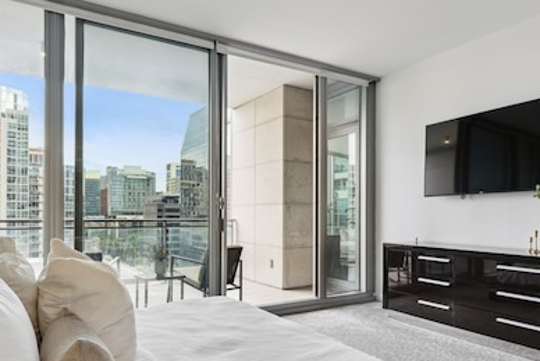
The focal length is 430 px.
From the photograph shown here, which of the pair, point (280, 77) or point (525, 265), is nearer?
point (525, 265)

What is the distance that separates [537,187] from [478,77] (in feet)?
4.36

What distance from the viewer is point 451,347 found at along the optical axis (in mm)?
3260

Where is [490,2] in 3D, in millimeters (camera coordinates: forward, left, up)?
(3431, -1767, 1412)

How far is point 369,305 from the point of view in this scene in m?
4.85

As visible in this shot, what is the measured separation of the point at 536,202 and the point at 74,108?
12.8ft

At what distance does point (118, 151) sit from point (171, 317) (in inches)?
87.4

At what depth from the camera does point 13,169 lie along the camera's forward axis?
3584 mm

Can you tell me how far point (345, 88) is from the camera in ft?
17.6

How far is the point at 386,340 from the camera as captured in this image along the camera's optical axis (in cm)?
348

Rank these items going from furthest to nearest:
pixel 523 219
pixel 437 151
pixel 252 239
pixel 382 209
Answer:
pixel 252 239
pixel 382 209
pixel 437 151
pixel 523 219

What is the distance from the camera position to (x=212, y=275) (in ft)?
13.5

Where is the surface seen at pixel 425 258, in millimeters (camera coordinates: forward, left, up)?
(3893, -1465, -736)

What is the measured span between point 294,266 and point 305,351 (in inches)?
185

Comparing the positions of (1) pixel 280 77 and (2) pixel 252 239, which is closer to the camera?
(1) pixel 280 77

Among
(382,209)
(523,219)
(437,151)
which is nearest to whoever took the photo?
(523,219)

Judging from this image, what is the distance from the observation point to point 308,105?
21.0 ft

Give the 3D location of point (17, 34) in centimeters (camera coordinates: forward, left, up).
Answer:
(374, 199, 115)

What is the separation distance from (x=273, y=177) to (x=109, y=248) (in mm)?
3114

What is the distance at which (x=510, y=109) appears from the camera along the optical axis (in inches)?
144

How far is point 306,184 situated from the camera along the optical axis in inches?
254

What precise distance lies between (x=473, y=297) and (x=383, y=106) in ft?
8.74

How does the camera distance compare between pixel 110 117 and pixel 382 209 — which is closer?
pixel 110 117
